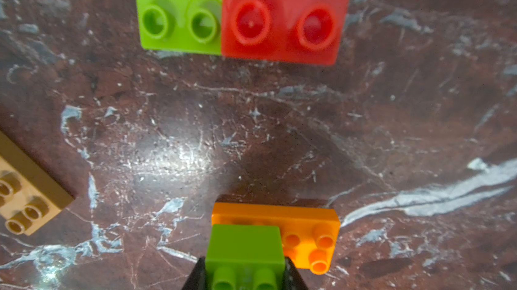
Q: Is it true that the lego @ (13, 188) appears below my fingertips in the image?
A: No.
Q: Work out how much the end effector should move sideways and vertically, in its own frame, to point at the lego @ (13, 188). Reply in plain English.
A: Shift 4.4 inches left and 1.1 inches up.
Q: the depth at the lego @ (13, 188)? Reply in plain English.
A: Depth: 3.9 inches.
